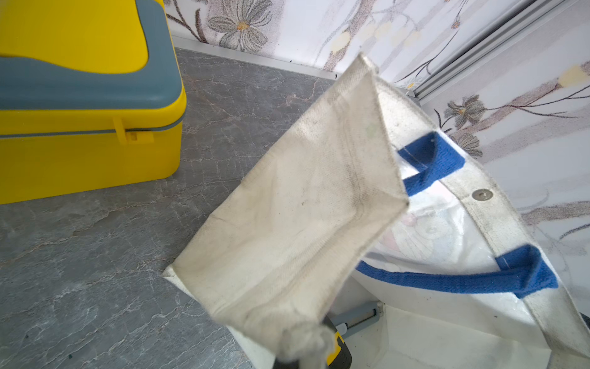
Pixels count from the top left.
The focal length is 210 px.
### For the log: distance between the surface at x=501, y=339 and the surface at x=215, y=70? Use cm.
I'd say 44.6 cm.

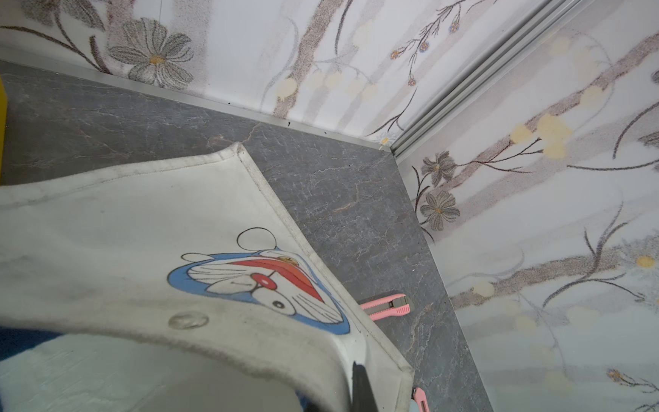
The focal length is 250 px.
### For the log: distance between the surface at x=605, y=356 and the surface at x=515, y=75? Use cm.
I'd say 51.9 cm.

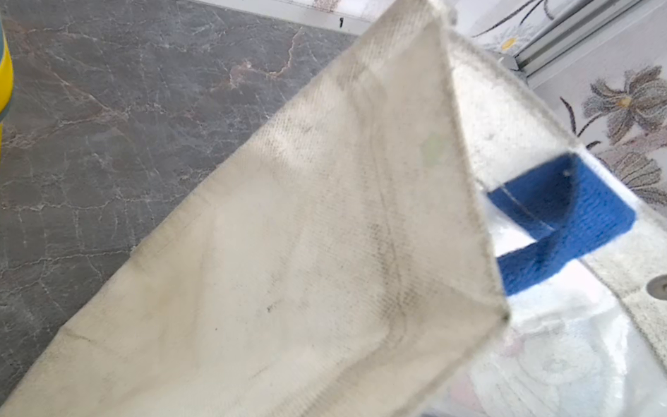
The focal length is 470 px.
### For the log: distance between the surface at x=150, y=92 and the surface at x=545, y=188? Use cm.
I'd say 25.8 cm.

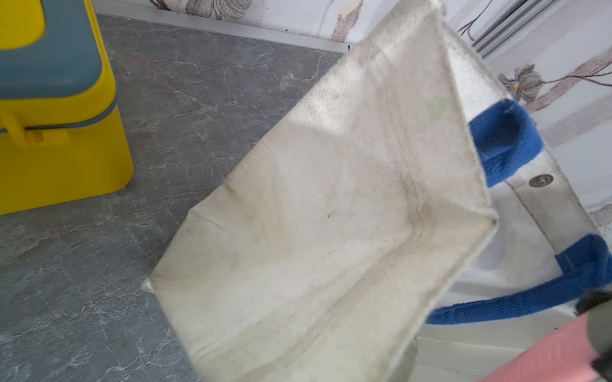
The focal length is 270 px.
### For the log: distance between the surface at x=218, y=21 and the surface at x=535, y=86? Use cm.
I'd say 63.9 cm.

